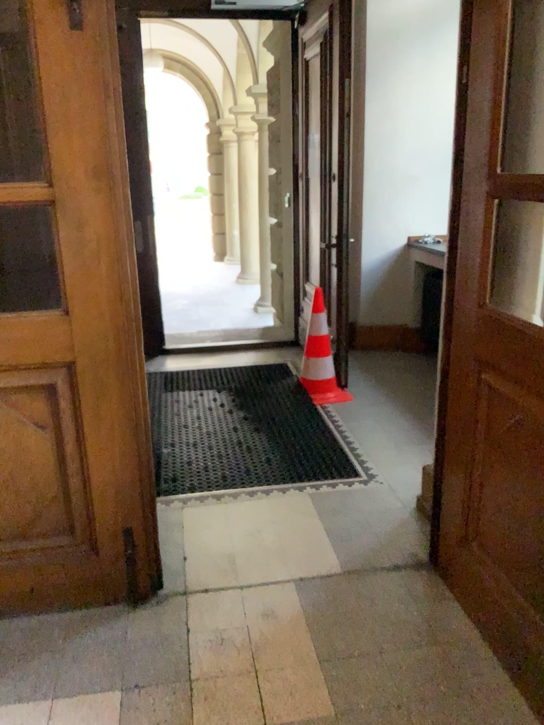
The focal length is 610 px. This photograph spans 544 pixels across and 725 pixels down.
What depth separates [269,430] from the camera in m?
3.61

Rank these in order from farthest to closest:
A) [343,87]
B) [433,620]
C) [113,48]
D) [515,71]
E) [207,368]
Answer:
[207,368] > [343,87] > [433,620] > [515,71] > [113,48]

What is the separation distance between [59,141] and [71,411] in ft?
2.64

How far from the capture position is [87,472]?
6.55 feet

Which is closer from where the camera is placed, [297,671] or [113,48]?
[113,48]

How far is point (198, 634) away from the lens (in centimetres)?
202

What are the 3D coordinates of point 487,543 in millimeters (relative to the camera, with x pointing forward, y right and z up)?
(1898, 674, -590)

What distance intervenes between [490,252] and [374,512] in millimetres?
1292

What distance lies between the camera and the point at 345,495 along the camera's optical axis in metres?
2.86

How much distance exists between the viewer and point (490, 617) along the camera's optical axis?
1893 mm

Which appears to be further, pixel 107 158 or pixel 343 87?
pixel 343 87

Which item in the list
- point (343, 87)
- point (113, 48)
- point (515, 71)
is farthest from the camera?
point (343, 87)

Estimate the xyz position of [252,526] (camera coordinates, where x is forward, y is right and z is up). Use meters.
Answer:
(2.64, -0.08, -0.75)

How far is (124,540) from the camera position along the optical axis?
2.10 metres

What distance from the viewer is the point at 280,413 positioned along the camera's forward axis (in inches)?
152

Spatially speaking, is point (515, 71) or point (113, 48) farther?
point (515, 71)

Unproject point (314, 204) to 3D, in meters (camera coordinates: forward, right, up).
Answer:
(4.17, 0.30, 1.03)

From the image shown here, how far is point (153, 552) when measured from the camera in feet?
7.04

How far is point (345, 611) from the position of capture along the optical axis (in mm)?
2102

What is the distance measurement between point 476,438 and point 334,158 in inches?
103

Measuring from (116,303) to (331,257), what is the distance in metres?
2.54

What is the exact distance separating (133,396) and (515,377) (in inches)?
45.5

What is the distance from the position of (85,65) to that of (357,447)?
2.35 metres
